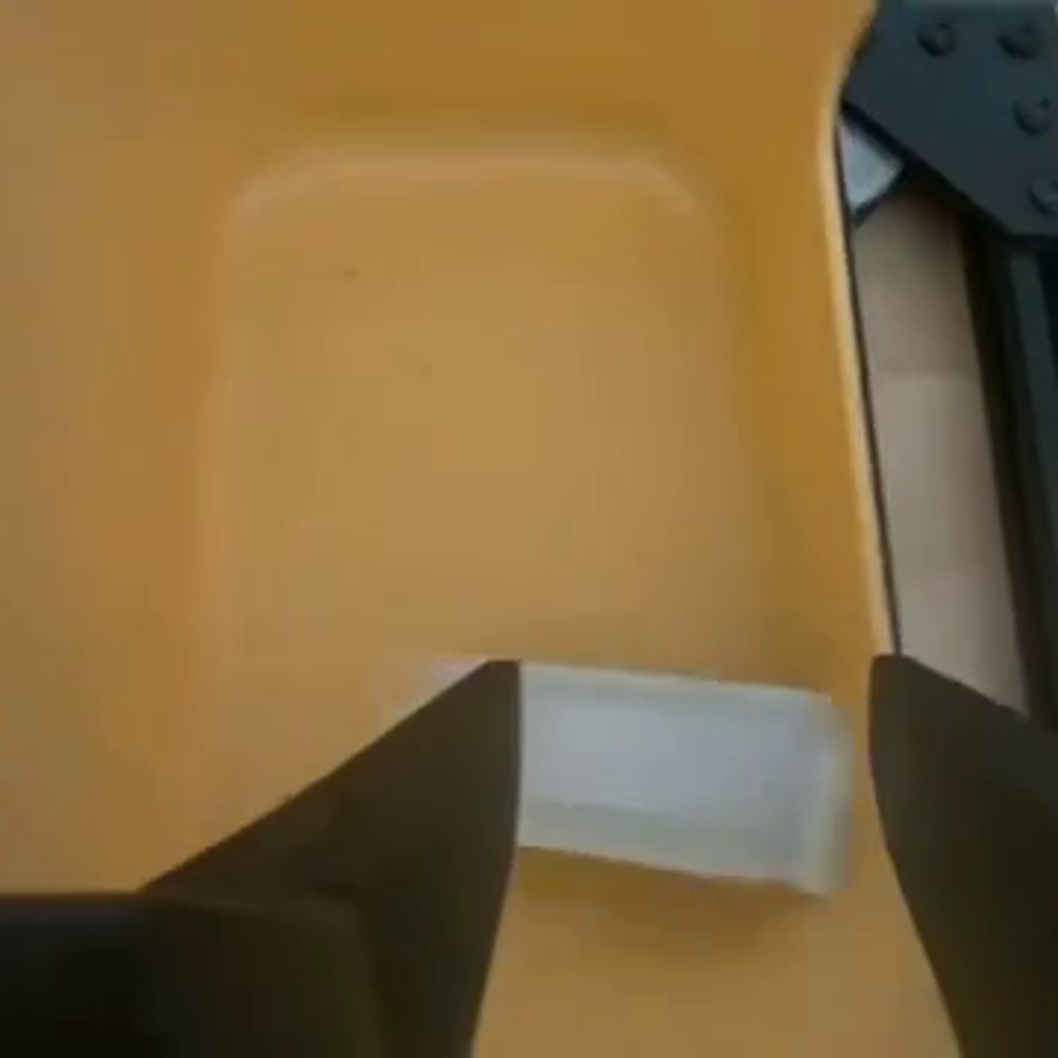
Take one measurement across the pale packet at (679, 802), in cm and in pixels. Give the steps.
Actual span ≈ 3.1 cm
Edge pixels: (672, 871), (692, 676)
Span in pixels = √((692 − 672)² + (871 − 676)²) = 196 px
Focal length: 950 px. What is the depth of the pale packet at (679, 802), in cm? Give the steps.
Distance from the camera = focal length × actual span ÷ span in pixels = 950 × 3.1 ÷ 196 = 15.0 cm
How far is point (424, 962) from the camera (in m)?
0.068
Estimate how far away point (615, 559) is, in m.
0.202
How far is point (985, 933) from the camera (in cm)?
7.9
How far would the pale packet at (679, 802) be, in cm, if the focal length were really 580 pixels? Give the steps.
Distance from the camera = focal length × actual span ÷ span in pixels = 580 × 3.1 ÷ 196 = 9.2 cm
